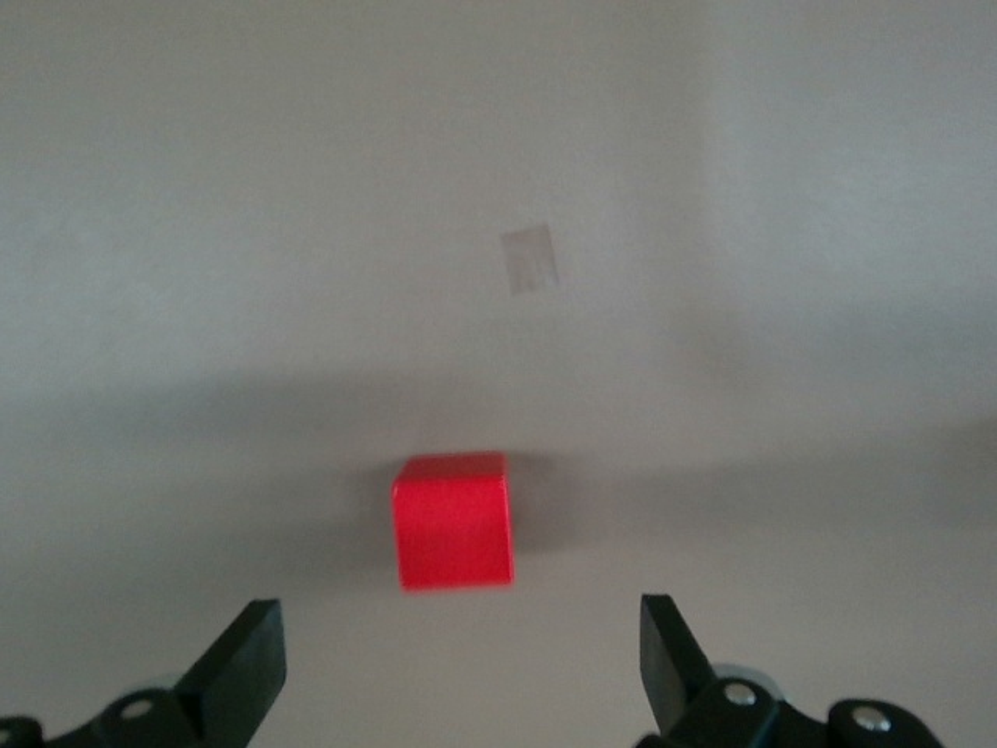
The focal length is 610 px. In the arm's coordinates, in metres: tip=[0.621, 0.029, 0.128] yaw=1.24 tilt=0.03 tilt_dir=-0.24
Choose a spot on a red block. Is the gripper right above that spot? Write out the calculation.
Red block: at (447, 497)
Spot straight below the gripper: (478, 499)
Gap right in the picture ≈ -0.013 m
Gap up in the picture ≈ 0.002 m
Picture right, in the arm's axes = (cos(yaw), sin(yaw)) = (cos(1.24), sin(1.24)) = (0.325, 0.946)
Picture up, in the arm's axes = (-sin(yaw), cos(yaw)) = (-0.946, 0.325)
Move = gap right · picture right + gap up · picture up = -0.013 · (0.325, 0.946) + 0.002 · (-0.946, 0.325) = (-0.006, -0.012) m
Target = tip + move = (0.621, 0.029) + (-0.006, -0.012) = (0.615, 0.017) m
Distance to move = √((-0.006)² + (-0.012)²) = 0.013 m
Lined up (within 0.02 m)? 0.013 < 0.02, so yes
